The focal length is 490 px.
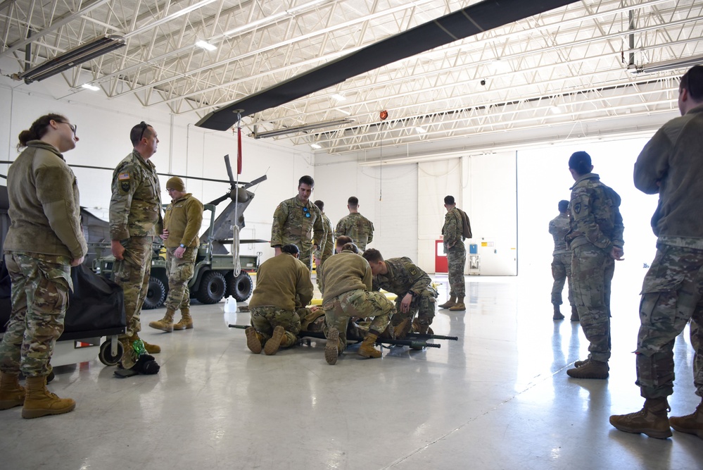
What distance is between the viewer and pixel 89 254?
24.5ft

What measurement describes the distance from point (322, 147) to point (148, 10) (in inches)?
416

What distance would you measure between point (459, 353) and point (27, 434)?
298 cm

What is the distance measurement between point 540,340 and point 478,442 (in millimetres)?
2826

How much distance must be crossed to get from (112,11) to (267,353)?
946 centimetres

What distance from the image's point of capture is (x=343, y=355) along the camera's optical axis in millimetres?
3906

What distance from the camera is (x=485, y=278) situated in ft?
55.6

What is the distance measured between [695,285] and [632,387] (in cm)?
119

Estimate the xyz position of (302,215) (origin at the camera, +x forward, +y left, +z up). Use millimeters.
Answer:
(5582, 566, 226)

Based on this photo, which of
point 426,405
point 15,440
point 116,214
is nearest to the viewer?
point 15,440

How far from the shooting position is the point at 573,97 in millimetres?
16828

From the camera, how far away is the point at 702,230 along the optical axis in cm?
210

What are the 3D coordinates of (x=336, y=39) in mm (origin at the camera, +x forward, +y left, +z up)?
(13742, 418, 5515)

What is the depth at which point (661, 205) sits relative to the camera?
90.5 inches

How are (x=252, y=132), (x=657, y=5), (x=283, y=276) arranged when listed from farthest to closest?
(x=252, y=132) > (x=657, y=5) > (x=283, y=276)

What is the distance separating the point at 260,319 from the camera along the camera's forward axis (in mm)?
4090

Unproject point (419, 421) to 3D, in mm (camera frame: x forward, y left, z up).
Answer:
(2355, -331, -901)

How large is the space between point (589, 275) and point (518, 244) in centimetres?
1644

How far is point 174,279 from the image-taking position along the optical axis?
5.14m

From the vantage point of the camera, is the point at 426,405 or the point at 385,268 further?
the point at 385,268

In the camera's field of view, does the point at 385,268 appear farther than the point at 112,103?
No

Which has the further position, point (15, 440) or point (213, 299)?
point (213, 299)

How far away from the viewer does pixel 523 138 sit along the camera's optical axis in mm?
18484
